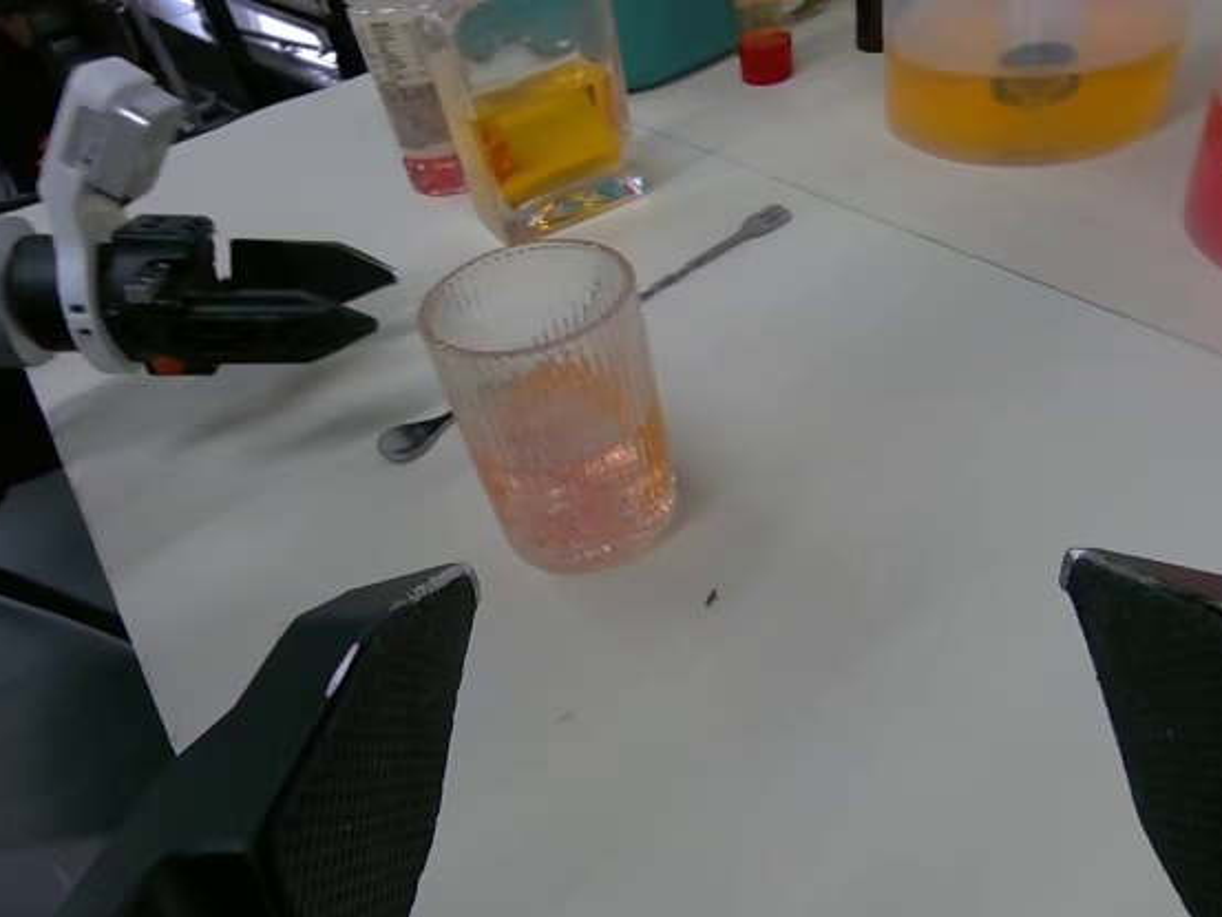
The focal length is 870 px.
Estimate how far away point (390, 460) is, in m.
0.360
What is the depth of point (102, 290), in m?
0.339
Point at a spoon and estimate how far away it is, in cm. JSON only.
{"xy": [403, 443], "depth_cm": 36.7}
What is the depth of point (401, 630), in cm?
7.9
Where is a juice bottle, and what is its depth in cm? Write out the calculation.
Location: (991, 78)
Endpoints: (887, 81), (1172, 81)
Apparent size = 1172 − 887 = 285 px
Physical size ≈ 15.4 cm
Distance from the camera = focal length × physical size / apparent size = 870 × 15.4 / 285 = 47.0 cm
